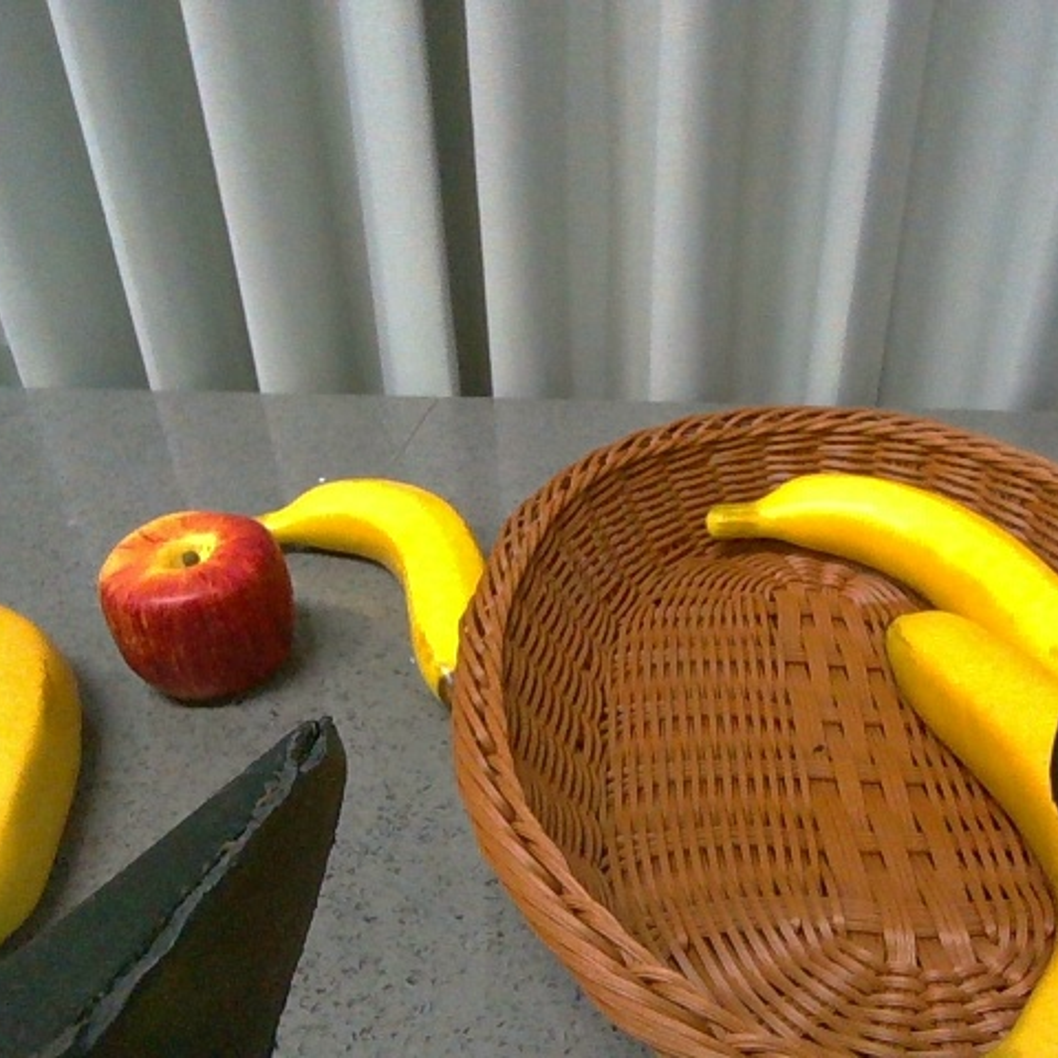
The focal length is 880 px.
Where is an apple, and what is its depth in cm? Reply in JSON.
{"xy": [195, 585], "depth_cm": 32.5}
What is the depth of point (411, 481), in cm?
52.4
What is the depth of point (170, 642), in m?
0.32
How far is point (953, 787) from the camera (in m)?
0.29
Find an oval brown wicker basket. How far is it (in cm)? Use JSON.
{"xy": [763, 869], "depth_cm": 26.2}
